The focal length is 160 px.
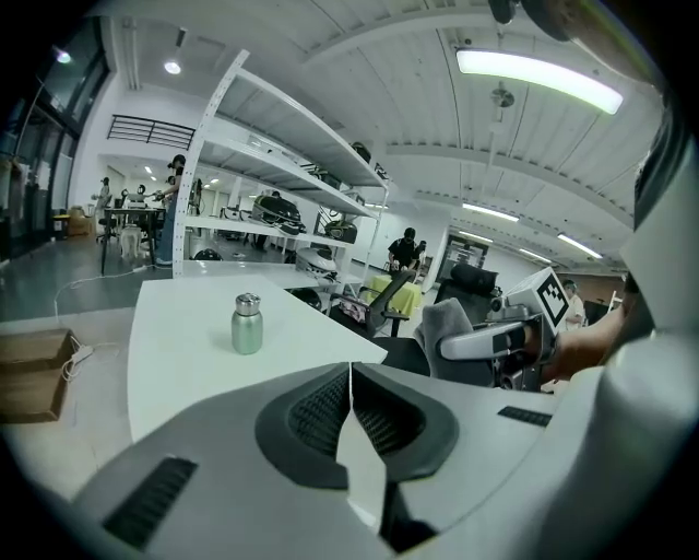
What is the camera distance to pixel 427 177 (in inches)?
121.45

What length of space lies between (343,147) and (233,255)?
9.844 feet

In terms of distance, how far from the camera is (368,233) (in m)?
5.40

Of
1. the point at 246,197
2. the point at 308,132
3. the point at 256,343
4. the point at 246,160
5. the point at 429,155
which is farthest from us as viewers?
the point at 246,197

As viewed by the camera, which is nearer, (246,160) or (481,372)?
(481,372)

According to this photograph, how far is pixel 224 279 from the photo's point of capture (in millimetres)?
700

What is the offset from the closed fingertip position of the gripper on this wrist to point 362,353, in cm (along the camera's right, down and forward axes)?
(3.3, 15.8, 35.6)

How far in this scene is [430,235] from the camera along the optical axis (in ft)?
15.57

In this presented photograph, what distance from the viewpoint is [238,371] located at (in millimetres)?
287

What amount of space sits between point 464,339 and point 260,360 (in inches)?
15.61

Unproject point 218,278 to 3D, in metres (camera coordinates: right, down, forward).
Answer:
(-0.636, -0.021, 0.692)

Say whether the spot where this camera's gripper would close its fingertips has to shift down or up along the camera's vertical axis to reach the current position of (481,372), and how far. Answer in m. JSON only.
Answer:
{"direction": "down", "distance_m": 0.048}

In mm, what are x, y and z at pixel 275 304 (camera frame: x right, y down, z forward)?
(-286, 87, 618)

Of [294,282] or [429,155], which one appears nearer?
[294,282]

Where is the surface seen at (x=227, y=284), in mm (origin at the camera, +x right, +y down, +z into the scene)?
(-550, 11, 658)

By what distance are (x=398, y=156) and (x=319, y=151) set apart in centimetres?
197.6

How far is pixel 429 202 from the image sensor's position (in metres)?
4.10

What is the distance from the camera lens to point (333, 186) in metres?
1.47

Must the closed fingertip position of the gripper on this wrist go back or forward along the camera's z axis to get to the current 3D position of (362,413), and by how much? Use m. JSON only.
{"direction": "back", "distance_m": 0.023}

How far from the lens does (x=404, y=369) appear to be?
897 millimetres

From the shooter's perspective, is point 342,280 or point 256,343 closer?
point 256,343

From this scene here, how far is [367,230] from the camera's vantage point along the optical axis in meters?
5.38

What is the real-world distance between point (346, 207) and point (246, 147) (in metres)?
1.22

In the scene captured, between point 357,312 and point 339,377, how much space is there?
4.188ft

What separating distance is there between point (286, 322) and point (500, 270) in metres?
6.18

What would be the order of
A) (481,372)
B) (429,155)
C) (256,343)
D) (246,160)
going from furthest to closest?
(429,155)
(246,160)
(256,343)
(481,372)

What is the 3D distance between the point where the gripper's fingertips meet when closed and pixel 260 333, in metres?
0.34
